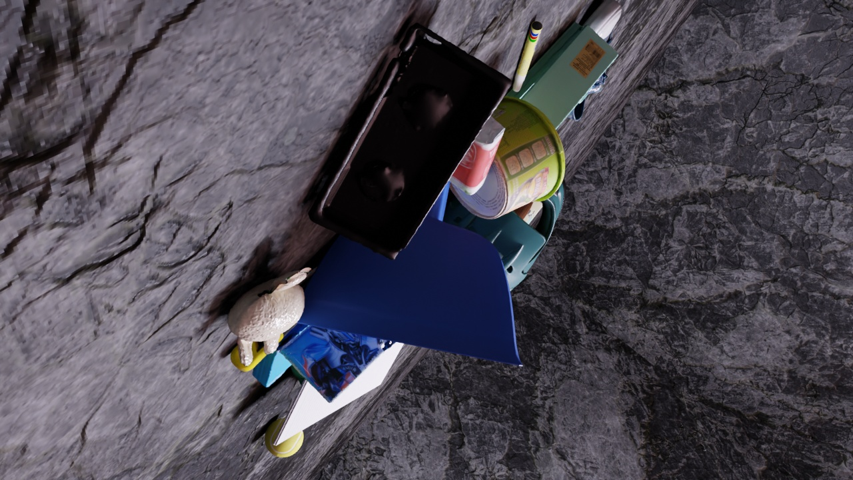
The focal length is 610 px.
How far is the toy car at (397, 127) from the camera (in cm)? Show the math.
Edge pixels: (463, 50), (357, 242)
Real size across the line of sight ≈ 19.1 cm
Size in pixels = √((463 − 357)² + (242 − 50)²) = 219 px
Depth = focal length × real size ÷ size in pixels = 610 × 19.1 ÷ 219 = 53.2 cm
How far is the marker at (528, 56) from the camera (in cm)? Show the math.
Edge pixels: (537, 20), (515, 92)
Real size across the line of sight ≈ 9.7 cm
Size in pixels = √((537 − 515)² + (92 − 20)²) = 75 px
Depth = focal length × real size ÷ size in pixels = 610 × 9.7 ÷ 75 = 78.9 cm
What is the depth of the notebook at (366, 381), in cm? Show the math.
Edge pixels: (273, 443), (403, 344)
Real size across the line of sight ≈ 24.4 cm
Size in pixels = √((403 − 273)² + (443 − 344)²) = 163 px
Depth = focal length × real size ÷ size in pixels = 610 × 24.4 ÷ 163 = 91.3 cm
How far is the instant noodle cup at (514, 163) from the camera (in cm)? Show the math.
Edge pixels: (543, 112), (476, 216)
Real size across the line of sight ≈ 15.6 cm
Size in pixels = √((543 − 476)² + (216 − 112)²) = 124 px
Depth = focal length × real size ÷ size in pixels = 610 × 15.6 ÷ 124 = 76.7 cm
